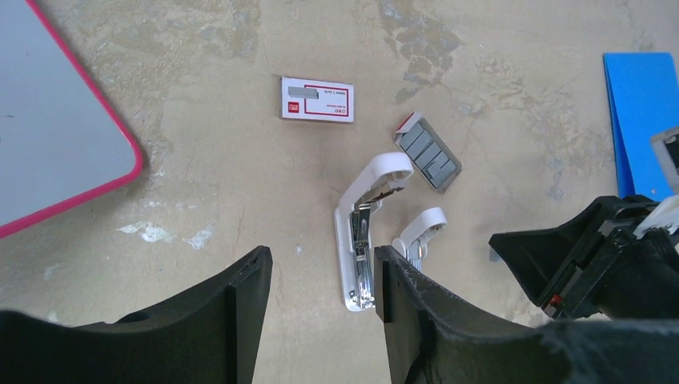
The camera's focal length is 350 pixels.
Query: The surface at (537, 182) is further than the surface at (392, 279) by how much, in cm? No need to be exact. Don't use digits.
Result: thirty-two centimetres
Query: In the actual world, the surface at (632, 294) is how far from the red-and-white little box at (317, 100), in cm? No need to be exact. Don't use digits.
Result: twenty-eight centimetres
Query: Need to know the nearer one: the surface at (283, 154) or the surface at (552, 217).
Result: the surface at (283, 154)
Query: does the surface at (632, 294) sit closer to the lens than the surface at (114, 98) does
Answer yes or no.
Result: yes
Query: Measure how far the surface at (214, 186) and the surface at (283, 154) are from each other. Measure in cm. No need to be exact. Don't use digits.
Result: seven centimetres
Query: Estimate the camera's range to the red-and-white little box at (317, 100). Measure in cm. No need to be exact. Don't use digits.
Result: thirty-two centimetres
